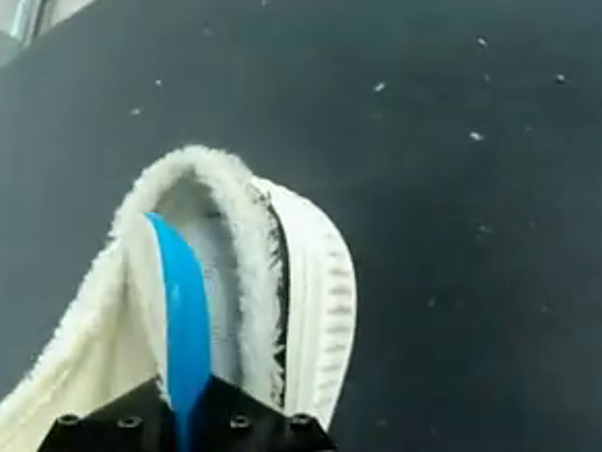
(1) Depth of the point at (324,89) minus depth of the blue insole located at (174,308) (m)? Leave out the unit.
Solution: 0.064
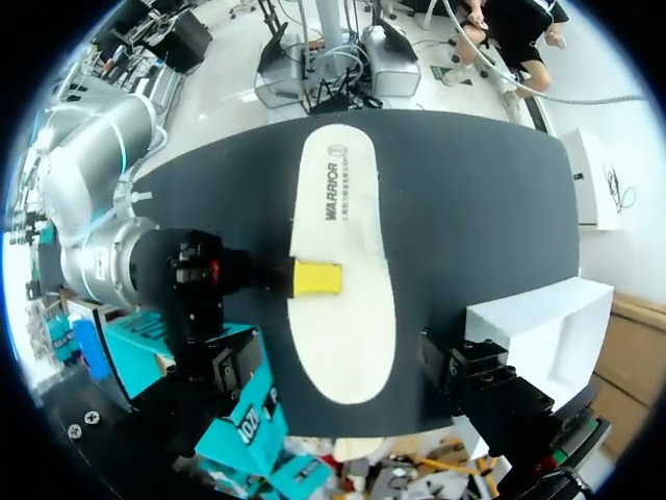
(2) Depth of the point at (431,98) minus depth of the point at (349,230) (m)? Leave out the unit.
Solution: 0.807
